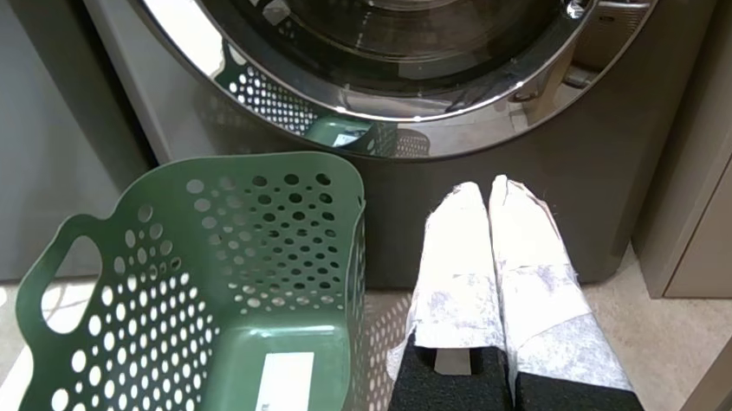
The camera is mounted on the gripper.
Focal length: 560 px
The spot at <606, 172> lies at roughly 0.698 m from the camera.
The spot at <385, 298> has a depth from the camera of 0.921 m.
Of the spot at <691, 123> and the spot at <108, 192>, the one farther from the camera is the spot at <108, 192>.
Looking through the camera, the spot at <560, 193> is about 0.726 m away.
